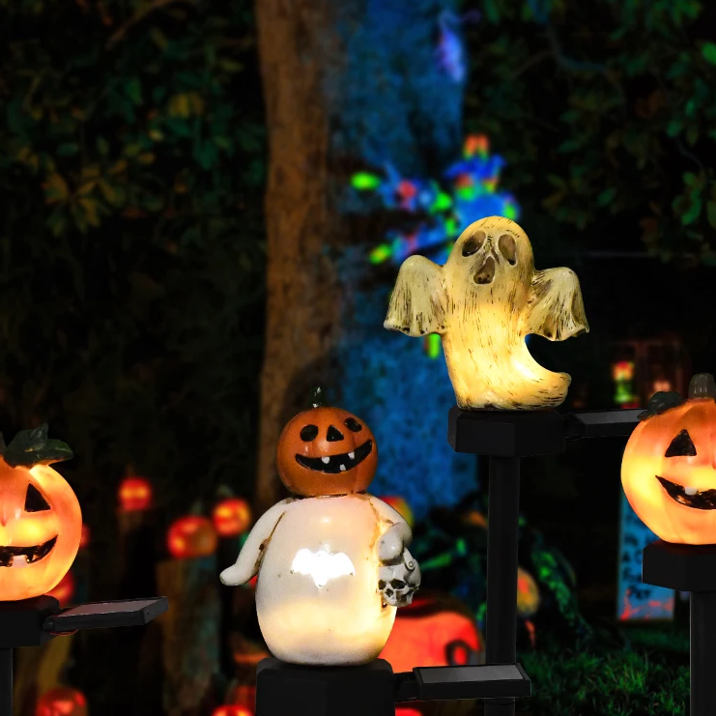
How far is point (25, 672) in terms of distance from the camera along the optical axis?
531 centimetres

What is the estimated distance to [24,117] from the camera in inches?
238

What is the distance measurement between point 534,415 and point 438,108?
83.1 inches

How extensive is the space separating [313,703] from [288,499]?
1.25 feet

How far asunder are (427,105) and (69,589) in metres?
2.14

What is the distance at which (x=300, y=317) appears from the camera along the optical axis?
537cm

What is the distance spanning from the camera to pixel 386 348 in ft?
17.6

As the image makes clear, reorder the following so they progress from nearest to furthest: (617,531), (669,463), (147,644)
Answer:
(669,463)
(147,644)
(617,531)

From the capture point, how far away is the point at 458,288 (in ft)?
11.4

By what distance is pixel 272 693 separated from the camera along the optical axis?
2.80 metres

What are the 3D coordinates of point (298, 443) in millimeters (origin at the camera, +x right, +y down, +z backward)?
(-105, 149, -2862)

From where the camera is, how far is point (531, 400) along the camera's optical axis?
3.55 m

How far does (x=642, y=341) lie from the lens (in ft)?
20.6

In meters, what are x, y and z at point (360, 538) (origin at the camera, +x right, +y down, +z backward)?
(0.00, 0.31, -2.80)

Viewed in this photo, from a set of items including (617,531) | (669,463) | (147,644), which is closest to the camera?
(669,463)

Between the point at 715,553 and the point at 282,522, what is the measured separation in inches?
33.6

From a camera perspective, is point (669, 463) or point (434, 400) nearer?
point (669, 463)

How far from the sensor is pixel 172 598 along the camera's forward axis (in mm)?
5161

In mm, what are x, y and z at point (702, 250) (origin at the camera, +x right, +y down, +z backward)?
(1234, -384, -5860)

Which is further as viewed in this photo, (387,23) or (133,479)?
(133,479)

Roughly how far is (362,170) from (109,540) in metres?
2.16

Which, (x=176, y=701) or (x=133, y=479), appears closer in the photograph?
(x=176, y=701)

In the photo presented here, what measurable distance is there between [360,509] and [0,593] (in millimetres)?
672
